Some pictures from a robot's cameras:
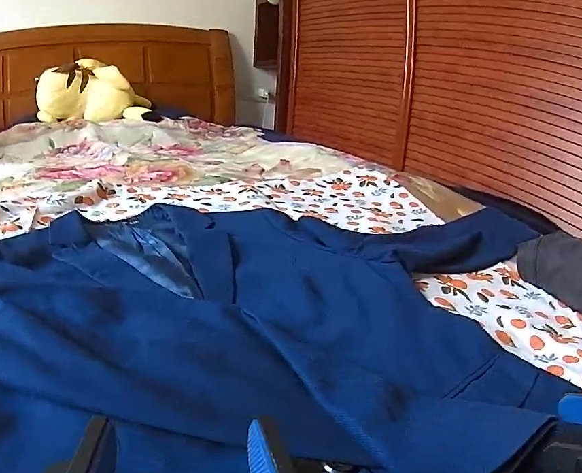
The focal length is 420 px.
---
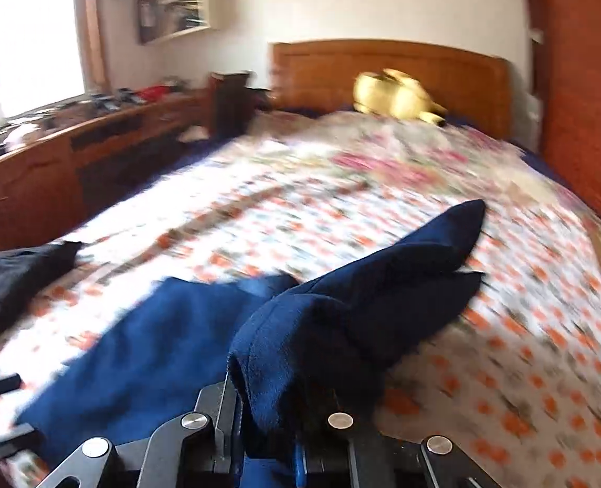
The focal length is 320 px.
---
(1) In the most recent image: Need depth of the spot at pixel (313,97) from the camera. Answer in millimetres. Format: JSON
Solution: {"result_mm": 1718}
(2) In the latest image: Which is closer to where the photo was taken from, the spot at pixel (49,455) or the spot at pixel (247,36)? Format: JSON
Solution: {"result": "spot at pixel (49,455)"}
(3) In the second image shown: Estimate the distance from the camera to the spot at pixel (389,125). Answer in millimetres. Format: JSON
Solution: {"result_mm": 1435}
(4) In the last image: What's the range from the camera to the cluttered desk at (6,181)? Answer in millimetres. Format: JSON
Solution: {"result_mm": 772}
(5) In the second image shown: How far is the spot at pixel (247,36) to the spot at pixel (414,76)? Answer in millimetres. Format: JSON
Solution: {"result_mm": 1014}
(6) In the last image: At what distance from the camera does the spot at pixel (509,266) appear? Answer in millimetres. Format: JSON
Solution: {"result_mm": 516}
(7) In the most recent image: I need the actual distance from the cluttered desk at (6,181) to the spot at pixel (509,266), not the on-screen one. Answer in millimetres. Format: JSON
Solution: {"result_mm": 1458}
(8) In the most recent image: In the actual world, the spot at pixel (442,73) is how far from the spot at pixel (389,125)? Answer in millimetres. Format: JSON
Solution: {"result_mm": 538}
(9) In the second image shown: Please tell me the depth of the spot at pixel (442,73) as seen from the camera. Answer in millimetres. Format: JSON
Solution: {"result_mm": 1486}
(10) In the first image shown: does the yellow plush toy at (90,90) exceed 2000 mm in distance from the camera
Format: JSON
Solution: {"result": false}
